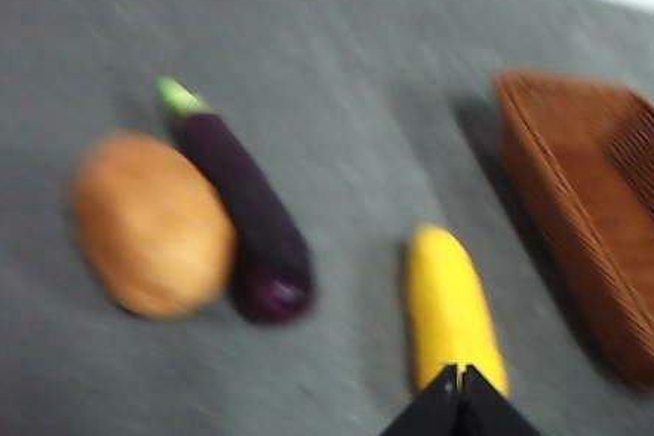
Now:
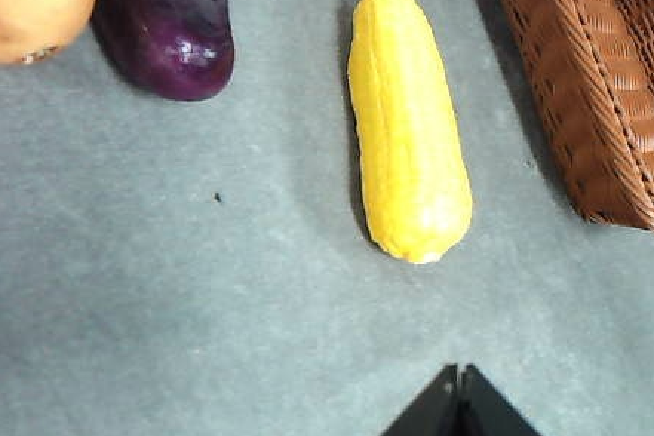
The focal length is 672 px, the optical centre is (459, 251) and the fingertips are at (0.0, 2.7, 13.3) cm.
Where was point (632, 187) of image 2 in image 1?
[652, 351]
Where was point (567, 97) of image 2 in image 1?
[594, 291]
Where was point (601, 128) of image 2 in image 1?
[620, 310]
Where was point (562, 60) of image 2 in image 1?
[584, 263]
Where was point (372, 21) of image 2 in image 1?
[419, 254]
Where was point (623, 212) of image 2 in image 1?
out of view
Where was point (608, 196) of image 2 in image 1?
[640, 364]
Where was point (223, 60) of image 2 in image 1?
[307, 292]
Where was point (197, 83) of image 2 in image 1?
[289, 311]
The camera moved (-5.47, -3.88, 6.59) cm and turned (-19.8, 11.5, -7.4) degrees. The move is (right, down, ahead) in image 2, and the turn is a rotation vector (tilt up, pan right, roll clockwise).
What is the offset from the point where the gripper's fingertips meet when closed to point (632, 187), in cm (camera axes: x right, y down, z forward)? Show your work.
In image 1: (652, 351)
Lens distortion: small
With the camera's turn undone = (652, 351) rotated by (19.8, -11.5, 7.4) degrees = (513, 132)
Disparity in x = 513 - 632 = -119 px
Pixels from centre = 513 - 459 = 54 px
Depth = (focal length * move right - pixels from centre * move ahead) / disparity = (672 * (-5.47) - 54 * 6.59) / (-119) = (-3675.84 - 355.86) / (-119) = -4031.7 / (-119) = 33.9 cm
Right of the camera = (x - centre x) * depth / focal length = (632 - 459) * 33.9 / 672 = 8.7 cm
Down from the camera = (y - centre y) * depth / focal length = (187 - 251) * 33.9 / 672 = -3.2 cm
Offset = (right, down, depth) - fingertips = (8.7, -3.2, 33.9) - (0.0, 2.7, 13.3) = (8.7, -5.9, 20.6) cm
If I closed now, would that point be between the fingertips? no
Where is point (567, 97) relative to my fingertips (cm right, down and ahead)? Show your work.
In image 1: (594, 291)
Lens distortion: small
With the camera's turn undone = (594, 291) rotated by (19.8, -11.5, 7.4) degrees = (468, 64)
Disparity in x = 468 - 567 = -99 px
Pixels from centre = 468 - 459 = 9 px
Depth = (focal length * move right - pixels from centre * move ahead) / disparity = (672 * (-5.47) - 9 * 6.59) / (-99) = (-3675.84 - 59.31) / (-99) = -3735.15 / (-99) = 37.7 cm
Right of the camera = (x - centre x) * depth / focal length = (567 - 459) * 37.7 / 672 = 6.1 cm
Down from the camera = (y - centre y) * depth / focal length = (97 - 251) * 37.7 / 672 = -8.6 cm
Offset = (right, down, depth) - fingertips = (6.1, -8.6, 37.7) - (0.0, 2.7, 13.3) = (6.1, -11.3, 24.4) cm
If I closed now, would that point be between the fingertips? no
